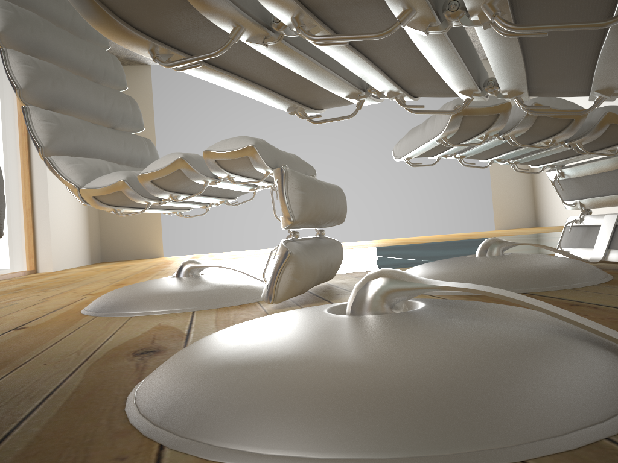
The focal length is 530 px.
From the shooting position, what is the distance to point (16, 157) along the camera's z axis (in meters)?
4.27

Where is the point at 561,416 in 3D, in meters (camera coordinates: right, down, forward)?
(0.18, 0.14, 0.38)

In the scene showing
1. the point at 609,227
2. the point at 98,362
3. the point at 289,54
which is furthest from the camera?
the point at 609,227

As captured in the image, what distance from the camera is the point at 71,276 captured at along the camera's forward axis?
11.2ft

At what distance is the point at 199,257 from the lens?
17.6 ft

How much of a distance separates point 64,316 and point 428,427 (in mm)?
1163

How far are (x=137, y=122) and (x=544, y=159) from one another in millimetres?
1265

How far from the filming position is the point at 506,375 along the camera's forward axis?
41 centimetres

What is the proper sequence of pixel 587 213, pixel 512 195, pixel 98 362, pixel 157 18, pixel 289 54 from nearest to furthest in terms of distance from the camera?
pixel 157 18 → pixel 289 54 → pixel 98 362 → pixel 587 213 → pixel 512 195

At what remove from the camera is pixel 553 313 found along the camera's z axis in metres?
0.52

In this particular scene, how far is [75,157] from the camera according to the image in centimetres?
131

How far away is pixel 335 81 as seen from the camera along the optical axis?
2.23 feet

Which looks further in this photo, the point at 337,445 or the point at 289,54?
the point at 289,54

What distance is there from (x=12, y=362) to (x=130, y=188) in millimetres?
518

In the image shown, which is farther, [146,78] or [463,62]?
[146,78]

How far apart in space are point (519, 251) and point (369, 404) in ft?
7.57

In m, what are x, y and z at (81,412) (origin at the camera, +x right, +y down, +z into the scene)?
(-0.22, 0.19, 0.52)

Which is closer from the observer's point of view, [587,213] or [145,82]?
[587,213]

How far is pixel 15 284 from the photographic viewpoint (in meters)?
2.99

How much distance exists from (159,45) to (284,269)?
68 centimetres

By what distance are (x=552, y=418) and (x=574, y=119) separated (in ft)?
3.01

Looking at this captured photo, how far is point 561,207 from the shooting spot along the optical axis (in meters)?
7.13

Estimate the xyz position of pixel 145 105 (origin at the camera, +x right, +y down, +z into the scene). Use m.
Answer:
(-2.07, -1.39, 6.77)
